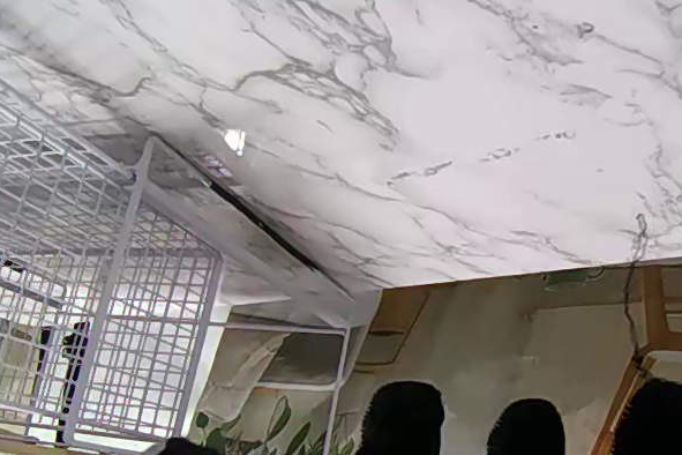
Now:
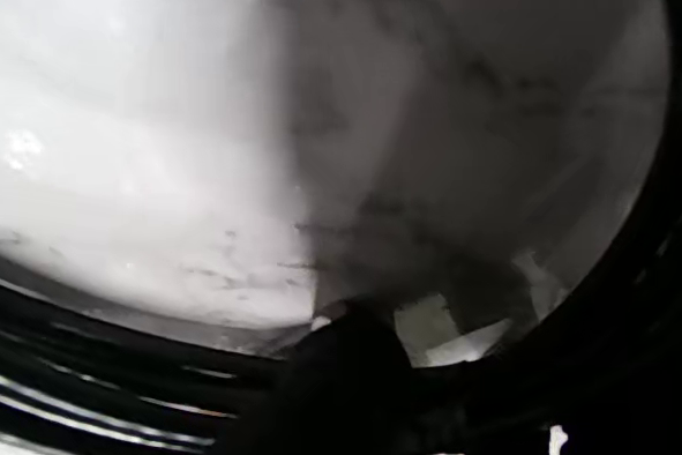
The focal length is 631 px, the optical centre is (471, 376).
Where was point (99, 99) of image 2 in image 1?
out of view
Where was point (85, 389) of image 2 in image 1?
out of view
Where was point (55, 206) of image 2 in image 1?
out of view
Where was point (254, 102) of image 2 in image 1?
out of view
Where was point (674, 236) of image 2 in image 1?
out of view
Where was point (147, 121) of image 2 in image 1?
out of view
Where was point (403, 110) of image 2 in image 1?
out of view
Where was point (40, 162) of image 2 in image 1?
out of view
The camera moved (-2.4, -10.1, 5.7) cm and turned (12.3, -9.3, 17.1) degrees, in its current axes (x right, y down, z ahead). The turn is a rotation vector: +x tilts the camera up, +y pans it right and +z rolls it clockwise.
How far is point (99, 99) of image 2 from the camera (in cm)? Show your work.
Same point in image 1: out of view, so can't triangulate
Estimated depth: about 6.9 cm
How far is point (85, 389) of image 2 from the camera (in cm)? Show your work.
Same point in image 1: out of view, so can't triangulate
Estimated depth: about 10.6 cm
